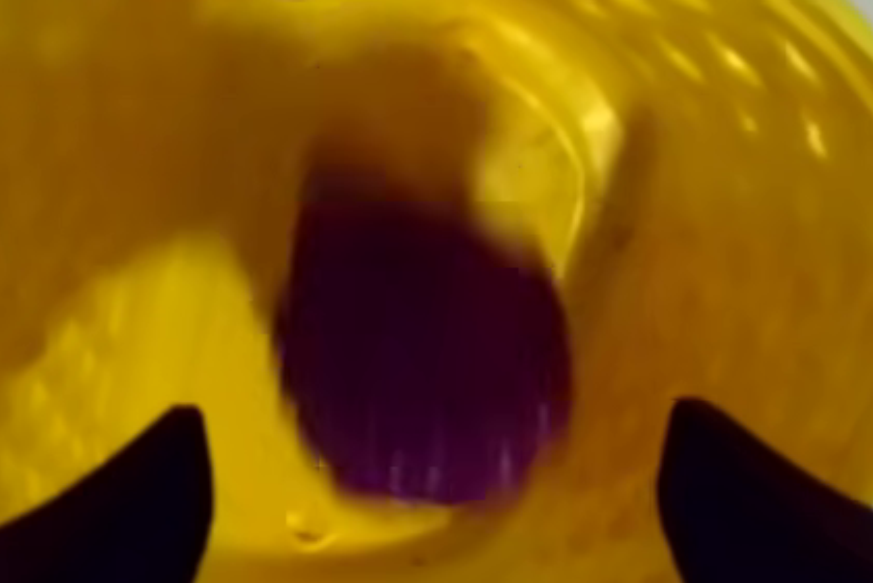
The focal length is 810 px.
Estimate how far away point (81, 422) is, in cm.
21.5
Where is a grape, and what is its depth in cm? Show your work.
Position in the image: (419, 364)
Edge pixels: (407, 499), (439, 213)
Size in the image = √((439 − 407)² + (499 − 213)²) = 288 px
True size ≈ 7.8 cm
Depth = focal length × true size ÷ size in the image = 810 × 7.8 ÷ 288 = 21.9 cm
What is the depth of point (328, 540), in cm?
26.5
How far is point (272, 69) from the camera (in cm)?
21.7
